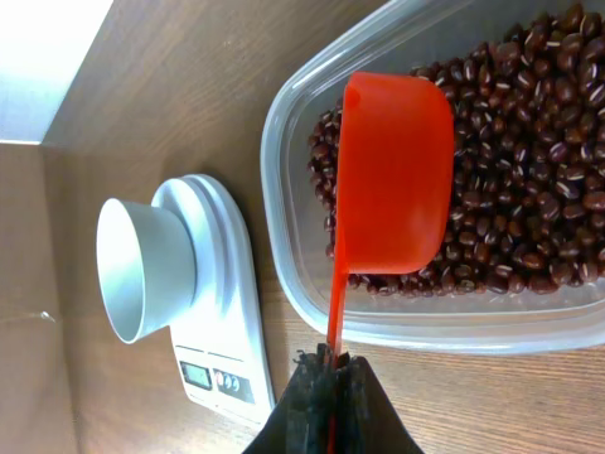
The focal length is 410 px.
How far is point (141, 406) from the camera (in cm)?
58.8
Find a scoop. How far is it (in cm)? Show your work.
Location: (397, 130)
Endpoints: (337, 213), (444, 220)
Apparent size = √((444 - 337)² + (220 - 213)²) = 107 px
Real size ≈ 2.8 cm
Depth = focal length × real size / apparent size = 410 × 2.8 / 107 = 10.7 cm
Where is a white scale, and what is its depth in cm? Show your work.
Location: (217, 339)
Endpoints: (193, 176), (230, 416)
Apparent size = √((230 - 193)² + (416 - 176)²) = 243 px
Real size ≈ 21.7 cm
Depth = focal length × real size / apparent size = 410 × 21.7 / 243 = 36.6 cm
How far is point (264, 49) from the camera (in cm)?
31.8
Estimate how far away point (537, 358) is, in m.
0.186
